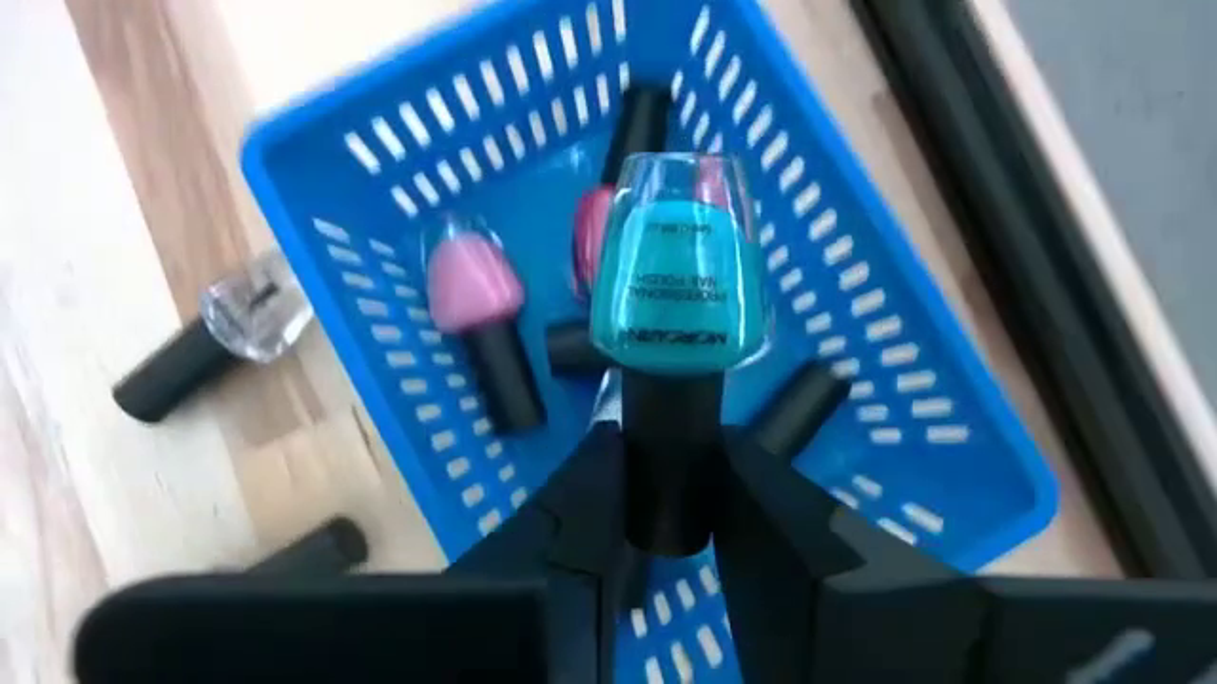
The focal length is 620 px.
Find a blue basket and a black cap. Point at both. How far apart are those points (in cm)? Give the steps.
Blue basket: at (466, 126), depth ≈ 15.3 cm
Black cap: at (639, 135), depth ≈ 16.8 cm
Offset across the image ≈ 4.4 cm
Depth offset = 16.8 − 15.3 = 1.5 cm
Distance = √(offset across the image² + depth offset²) = √(4.4² + 1.5²) = 4.6 cm
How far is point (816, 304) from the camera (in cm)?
16.4
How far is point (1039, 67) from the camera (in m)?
0.190
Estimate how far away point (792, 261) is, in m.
0.164
